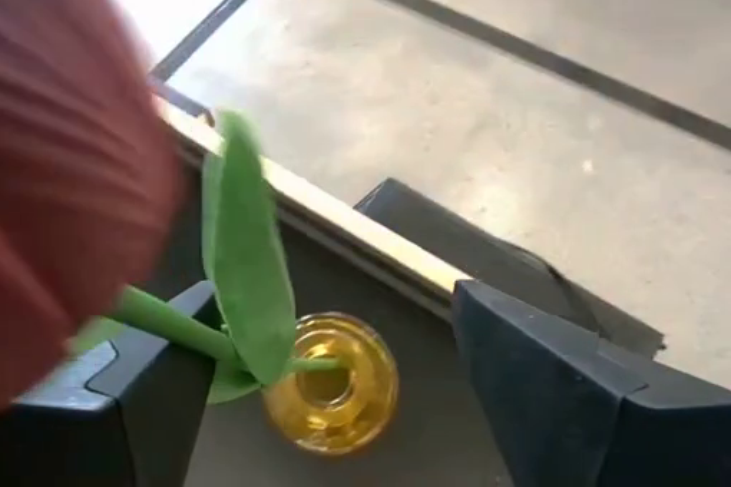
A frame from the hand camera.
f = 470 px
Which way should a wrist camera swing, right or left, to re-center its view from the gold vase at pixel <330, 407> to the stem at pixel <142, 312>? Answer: left
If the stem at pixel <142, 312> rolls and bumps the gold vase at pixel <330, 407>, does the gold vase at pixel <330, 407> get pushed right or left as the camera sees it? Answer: right
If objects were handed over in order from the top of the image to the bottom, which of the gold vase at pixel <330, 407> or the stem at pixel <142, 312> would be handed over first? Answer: the stem
